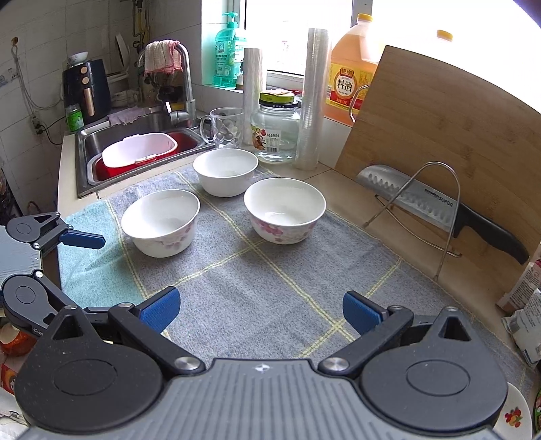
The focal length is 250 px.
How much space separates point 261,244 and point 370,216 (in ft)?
0.67

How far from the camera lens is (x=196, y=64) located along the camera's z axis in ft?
2.56

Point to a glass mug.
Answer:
[225,129]

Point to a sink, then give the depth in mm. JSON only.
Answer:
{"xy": [101, 142], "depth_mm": 856}

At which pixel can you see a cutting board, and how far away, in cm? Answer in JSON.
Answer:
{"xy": [440, 135], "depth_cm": 27.8}

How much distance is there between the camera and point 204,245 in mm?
344

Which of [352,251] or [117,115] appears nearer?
[352,251]

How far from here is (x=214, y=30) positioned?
27.02 inches

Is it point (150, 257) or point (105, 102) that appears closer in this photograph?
point (150, 257)

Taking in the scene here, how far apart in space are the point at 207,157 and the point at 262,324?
31.6 cm

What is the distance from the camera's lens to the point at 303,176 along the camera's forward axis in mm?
507

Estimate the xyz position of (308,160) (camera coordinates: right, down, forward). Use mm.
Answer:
(101, -148, 514)

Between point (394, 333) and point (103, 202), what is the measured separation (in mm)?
489

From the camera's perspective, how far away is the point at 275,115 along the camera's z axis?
0.48 meters

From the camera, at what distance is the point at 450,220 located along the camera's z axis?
0.903 feet

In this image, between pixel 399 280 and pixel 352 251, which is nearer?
pixel 399 280

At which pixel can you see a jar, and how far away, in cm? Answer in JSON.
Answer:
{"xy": [276, 132], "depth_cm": 49.0}

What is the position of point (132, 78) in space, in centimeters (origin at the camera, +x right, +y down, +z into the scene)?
(-76.2, -90.5, 115.0)

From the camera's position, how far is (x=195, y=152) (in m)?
0.58

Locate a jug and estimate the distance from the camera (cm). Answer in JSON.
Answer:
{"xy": [352, 71], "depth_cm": 39.8}

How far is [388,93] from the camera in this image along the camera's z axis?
32.4cm

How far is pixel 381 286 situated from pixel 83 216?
0.50 metres
